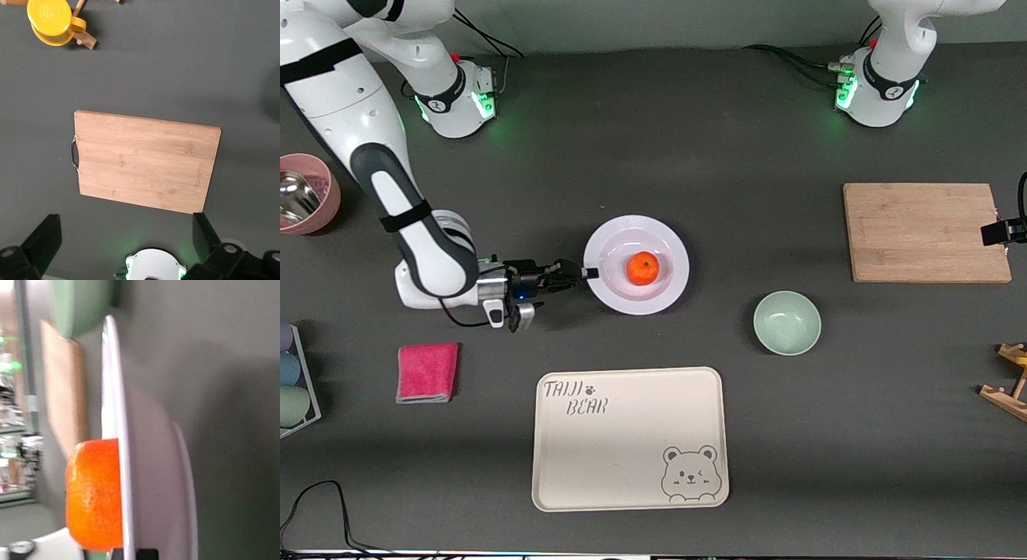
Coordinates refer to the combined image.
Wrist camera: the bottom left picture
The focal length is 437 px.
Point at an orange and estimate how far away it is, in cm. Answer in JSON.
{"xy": [93, 495], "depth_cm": 20.7}
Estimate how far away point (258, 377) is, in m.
0.24
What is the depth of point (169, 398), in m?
0.36
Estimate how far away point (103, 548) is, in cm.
21.5
